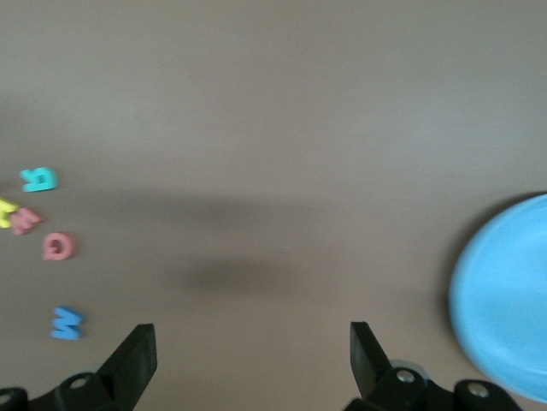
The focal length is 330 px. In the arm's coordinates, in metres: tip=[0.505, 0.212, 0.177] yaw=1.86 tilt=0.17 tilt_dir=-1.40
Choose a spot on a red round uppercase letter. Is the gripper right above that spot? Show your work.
Red round uppercase letter: at (60, 246)
Going straight down, the gripper lands at: (292, 248)
Error right in the picture ~ -0.269 m
Error up in the picture ~ -0.004 m
Picture right, in the arm's axes = (cos(yaw), sin(yaw)) = (cos(1.86), sin(1.86)) = (-0.285, 0.958)
Picture up, in the arm's axes = (-sin(yaw), cos(yaw)) = (-0.958, -0.285)
Move = error right * picture right + error up * picture up = -0.269 * (-0.285, 0.958) + (-0.004) * (-0.958, -0.285) = (0.080, -0.257) m
Goal = tip + move = (0.505, 0.212) + (0.080, -0.257) = (0.585, -0.045) m
Length of the move = sqrt(0.080**2 + (-0.257)**2) = 0.269 m
Lined up (within 0.02 m)? 0.269 >= 0.02, so no
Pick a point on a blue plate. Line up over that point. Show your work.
Blue plate: at (498, 288)
Going straight down, the gripper lands at: (292, 248)
Error right in the picture ~ 0.197 m
Error up in the picture ~ -0.033 m
Picture right, in the arm's axes = (cos(yaw), sin(yaw)) = (cos(1.86), sin(1.86)) = (-0.285, 0.958)
Picture up, in the arm's axes = (-sin(yaw), cos(yaw)) = (-0.958, -0.285)
Move = error right * picture right + error up * picture up = 0.197 * (-0.285, 0.958) + (-0.033) * (-0.958, -0.285) = (-0.025, 0.198) m
Goal = tip + move = (0.505, 0.212) + (-0.025, 0.198) = (0.480, 0.410) m
Length of the move = sqrt((-0.025)**2 + 0.198**2) = 0.200 m
Lined up before moving (within 0.02 m)? 0.200 >= 0.02, so no
